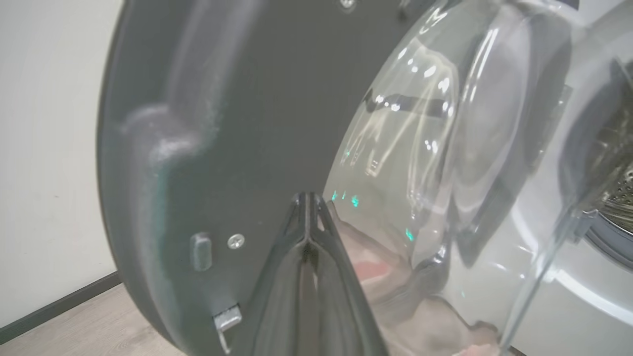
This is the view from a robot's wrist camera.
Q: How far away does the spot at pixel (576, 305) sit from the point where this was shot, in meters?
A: 0.369 meters.
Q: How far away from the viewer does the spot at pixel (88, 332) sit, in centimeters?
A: 55.8 centimeters.
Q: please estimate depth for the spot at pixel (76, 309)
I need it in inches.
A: 23.8 inches.
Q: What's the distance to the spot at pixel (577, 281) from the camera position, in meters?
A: 0.370 meters.
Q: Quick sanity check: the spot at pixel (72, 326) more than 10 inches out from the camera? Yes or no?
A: Yes.
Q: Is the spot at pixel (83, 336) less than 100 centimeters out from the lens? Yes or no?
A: Yes.
